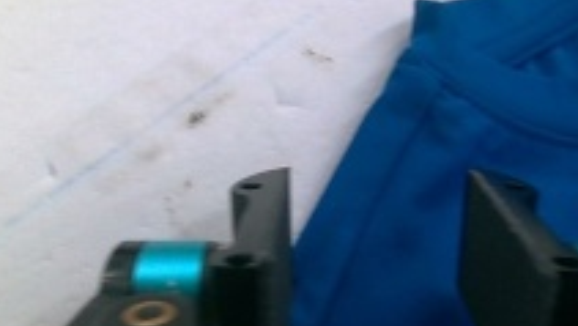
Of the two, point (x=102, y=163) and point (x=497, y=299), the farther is point (x=102, y=163).
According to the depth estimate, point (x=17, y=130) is 12.0 centimeters from the camera.
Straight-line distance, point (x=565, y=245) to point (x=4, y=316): 9.0 centimeters.
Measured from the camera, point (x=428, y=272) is 11.2 centimeters away.
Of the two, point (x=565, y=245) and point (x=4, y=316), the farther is point (x=4, y=316).
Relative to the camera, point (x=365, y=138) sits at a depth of 12.1 centimeters.
